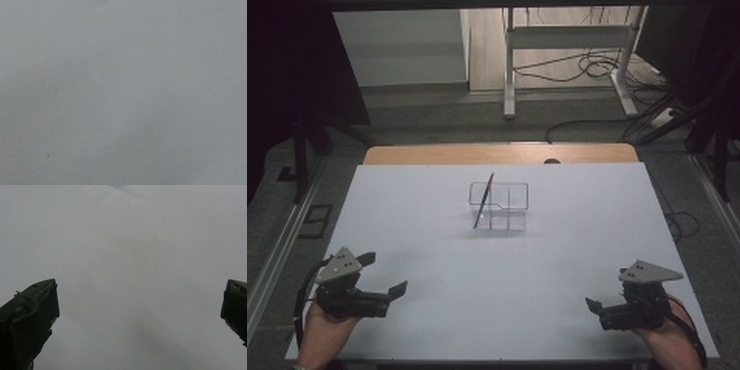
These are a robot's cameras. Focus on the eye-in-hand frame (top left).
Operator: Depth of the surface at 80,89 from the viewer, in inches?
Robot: The surface at 80,89 is at a depth of 9in.
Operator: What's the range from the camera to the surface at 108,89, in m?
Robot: The depth of the surface at 108,89 is 0.23m.
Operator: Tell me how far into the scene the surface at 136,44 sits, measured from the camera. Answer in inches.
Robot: From where the picture was taken, the surface at 136,44 is about 10in away.
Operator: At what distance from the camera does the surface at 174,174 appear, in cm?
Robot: Seen from the camera, the surface at 174,174 lies at a depth of 20cm.
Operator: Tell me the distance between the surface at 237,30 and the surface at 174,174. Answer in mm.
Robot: The Euclidean distance from the surface at 237,30 to the surface at 174,174 measures 130mm.
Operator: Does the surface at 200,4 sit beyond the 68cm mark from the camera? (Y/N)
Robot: N.
